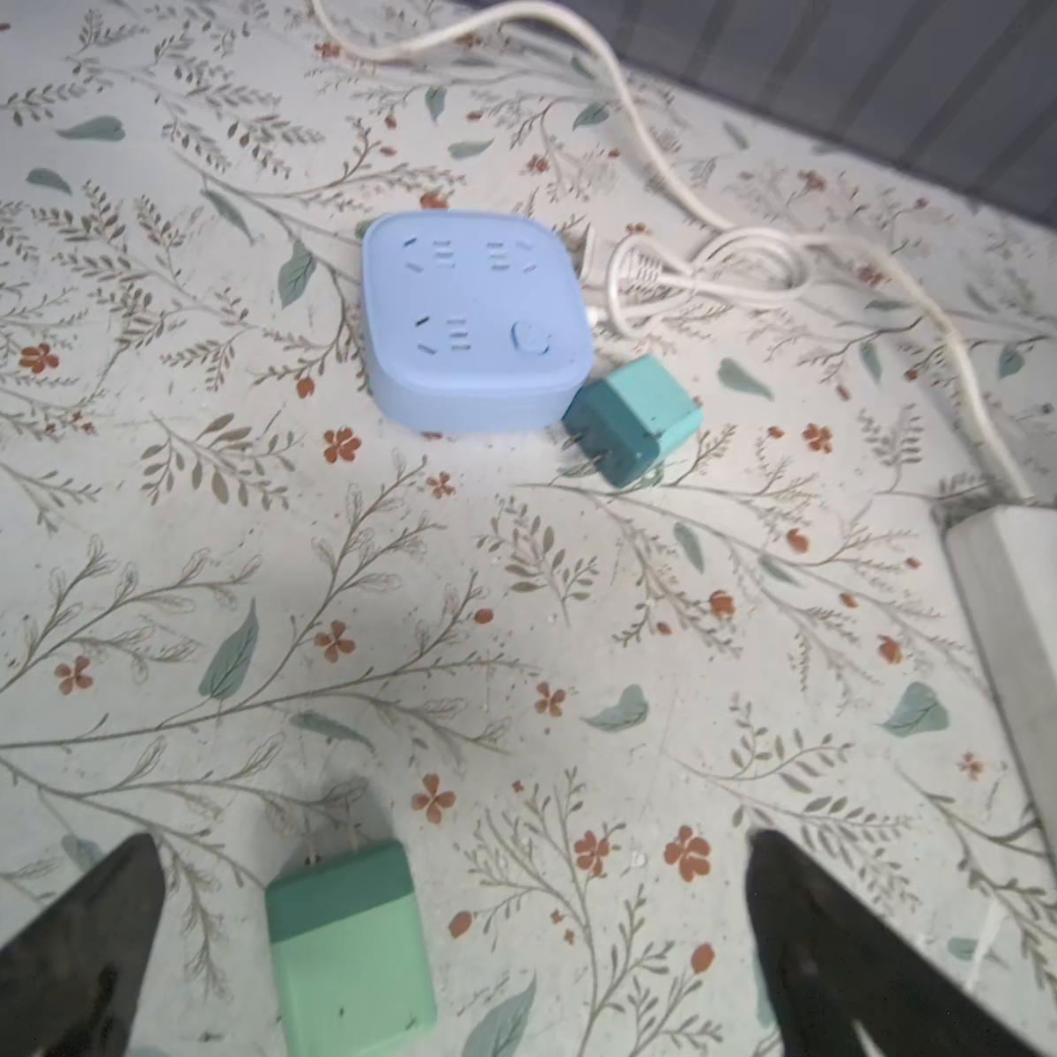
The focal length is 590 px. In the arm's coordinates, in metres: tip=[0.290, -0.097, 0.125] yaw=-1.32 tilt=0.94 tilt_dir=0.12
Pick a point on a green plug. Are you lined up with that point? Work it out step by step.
Green plug: at (347, 943)
Where the gripper would land if it went straight down: (397, 859)
Gap right in the image ≈ -0.013 m
Gap up in the image ≈ -0.019 m
Image right, in the arm's axes = (cos(yaw), sin(yaw)) = (cos(-1.32), sin(-1.32)) = (0.248, -0.969)
Image up, in the arm's axes = (-sin(yaw), cos(yaw)) = (0.969, 0.248)
Move = gap right × image right + gap up × image up = -0.013 × (0.248, -0.969) + (-0.019) × (0.969, 0.248) = (-0.022, 0.008) m
Target = tip + move = (0.290, -0.097) + (-0.022, 0.008) = (0.268, -0.089) m
Length of the move = √((-0.022)² + 0.008²) = 0.023 m
Lined up (within 0.02 m)? 0.023 ≥ 0.02, so no
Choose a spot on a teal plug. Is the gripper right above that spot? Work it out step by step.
Teal plug: at (631, 421)
Where the gripper would land if it went straight down: (397, 859)
Gap right in the image ≈ 0.093 m
Gap up in the image ≈ 0.151 m
Image right, in the arm's axes = (cos(yaw), sin(yaw)) = (cos(-1.32), sin(-1.32)) = (0.248, -0.969)
Image up, in the arm's axes = (-sin(yaw), cos(yaw)) = (0.969, 0.248)
Move = gap right × image right + gap up × image up = 0.093 × (0.248, -0.969) + 0.151 × (0.969, 0.248) = (0.169, -0.053) m
Target = tip + move = (0.290, -0.097) + (0.169, -0.053) = (0.459, -0.150) m
Length of the move = √(0.169² + (-0.053)²) = 0.177 m
Lined up (within 0.02 m)? 0.177 ≥ 0.02, so no
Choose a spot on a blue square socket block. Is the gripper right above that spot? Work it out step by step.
Blue square socket block: at (470, 320)
Where the gripper would land if it went straight down: (397, 859)
Gap right in the image ≈ 0.024 m
Gap up in the image ≈ 0.188 m
Image right, in the arm's axes = (cos(yaw), sin(yaw)) = (cos(-1.32), sin(-1.32)) = (0.248, -0.969)
Image up, in the arm's axes = (-sin(yaw), cos(yaw)) = (0.969, 0.248)
Move = gap right × image right + gap up × image up = 0.024 × (0.248, -0.969) + 0.188 × (0.969, 0.248) = (0.188, 0.023) m
Target = tip + move = (0.290, -0.097) + (0.188, 0.023) = (0.478, -0.074) m
Length of the move = √(0.188² + 0.023²) = 0.189 m
Lined up (within 0.02 m)? 0.189 ≥ 0.02, so no
